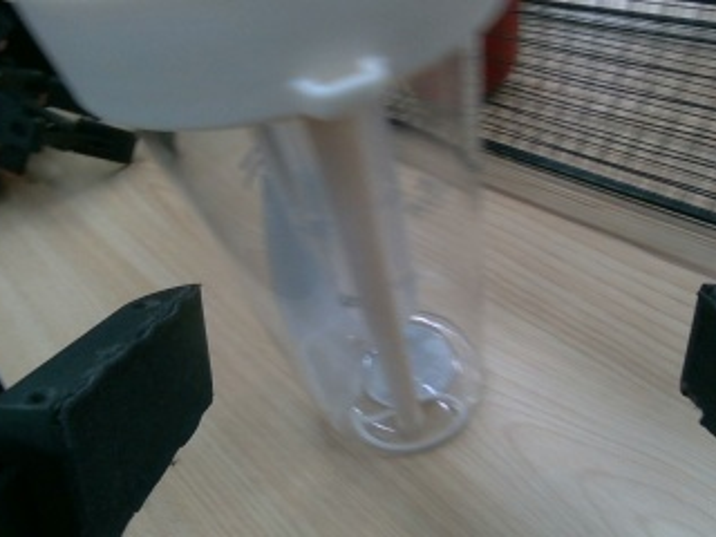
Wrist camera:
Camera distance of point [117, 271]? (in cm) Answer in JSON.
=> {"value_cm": 29.5}
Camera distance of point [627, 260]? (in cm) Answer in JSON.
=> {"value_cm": 21.8}
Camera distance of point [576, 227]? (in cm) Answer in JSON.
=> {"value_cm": 23.9}
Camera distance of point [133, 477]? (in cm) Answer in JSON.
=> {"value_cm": 6.8}
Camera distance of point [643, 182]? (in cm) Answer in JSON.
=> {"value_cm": 24.7}
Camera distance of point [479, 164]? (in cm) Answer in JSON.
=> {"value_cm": 28.7}
